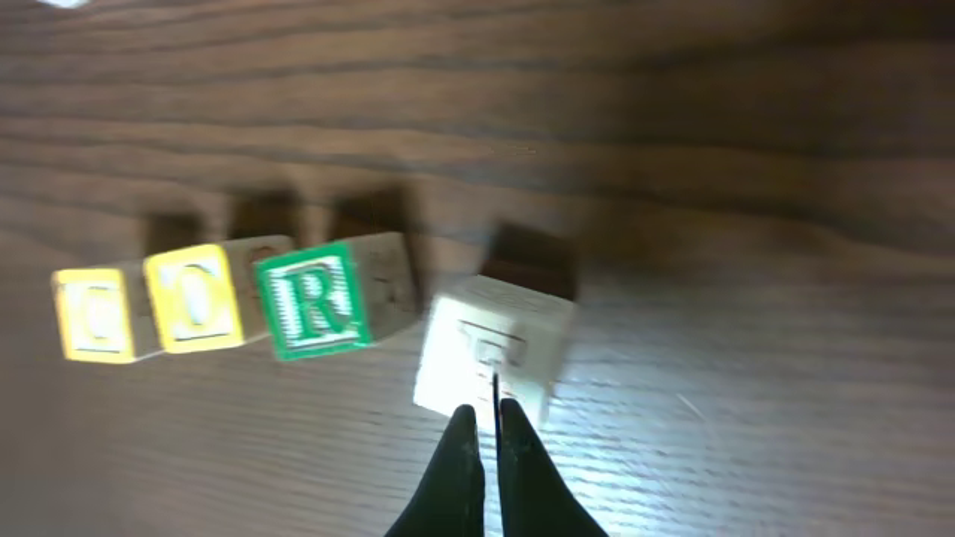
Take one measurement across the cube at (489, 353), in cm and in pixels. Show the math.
True span ≈ 3.2 cm
Opposite edges: (426, 336), (558, 373)
Apparent span = √((558 − 426)² + (373 − 336)²) = 137 px
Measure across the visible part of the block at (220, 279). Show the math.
True span ≈ 2.9 cm
Opposite edges: (216, 243), (230, 347)
Apparent span = √((230 − 216)² + (347 − 243)²) = 105 px
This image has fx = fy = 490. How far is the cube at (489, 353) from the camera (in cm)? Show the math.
Depth = focal length × true span ÷ apparent span = 490 × 3.2 ÷ 137 = 11.4 cm
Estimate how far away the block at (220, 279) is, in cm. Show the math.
Depth = focal length × true span ÷ apparent span = 490 × 2.9 ÷ 105 = 13.5 cm
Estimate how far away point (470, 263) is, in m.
0.14
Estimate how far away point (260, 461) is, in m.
0.18
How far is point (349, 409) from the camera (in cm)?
16.1
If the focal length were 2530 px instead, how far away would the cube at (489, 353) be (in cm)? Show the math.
Depth = focal length × true span ÷ apparent span = 2530 × 3.2 ÷ 137 = 59.1 cm
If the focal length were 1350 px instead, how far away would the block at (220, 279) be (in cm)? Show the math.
Depth = focal length × true span ÷ apparent span = 1350 × 2.9 ÷ 105 = 37.3 cm
